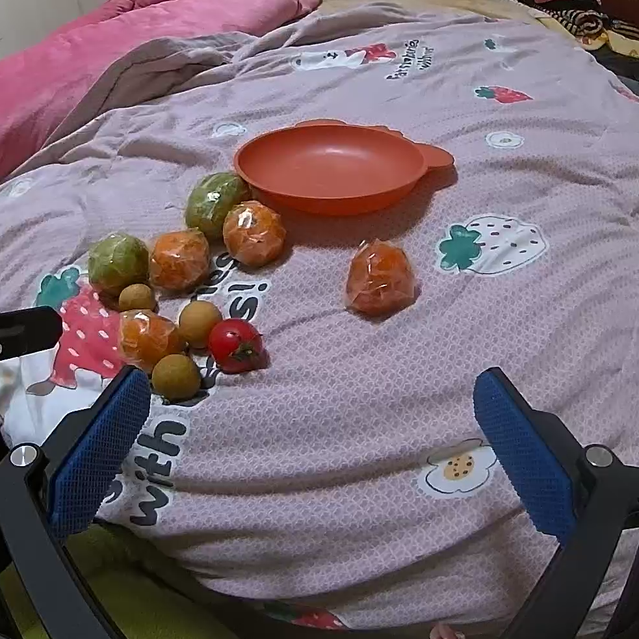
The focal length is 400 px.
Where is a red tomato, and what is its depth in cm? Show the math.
Location: (235, 344)
Edge pixels: (227, 319), (243, 371)
Size in the image = √((243 - 227)² + (371 - 319)²) = 54 px
Physical size ≈ 2.8 cm
Depth = focal length · physical size / size in the image = 400 · 2.8 / 54 = 20.7 cm
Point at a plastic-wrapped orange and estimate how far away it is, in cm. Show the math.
Location: (253, 229)
Edge pixels: (226, 217), (281, 251)
Size in the image = √((281 - 226)² + (251 - 217)²) = 65 px
Physical size ≈ 4.2 cm
Depth = focal length · physical size / size in the image = 400 · 4.2 / 65 = 25.8 cm
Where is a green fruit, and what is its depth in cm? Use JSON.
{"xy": [220, 191], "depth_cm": 27.0}
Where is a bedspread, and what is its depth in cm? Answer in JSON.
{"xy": [589, 256], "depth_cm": 21.8}
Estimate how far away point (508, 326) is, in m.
0.191
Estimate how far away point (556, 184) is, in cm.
27.5
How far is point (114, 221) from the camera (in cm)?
29.8
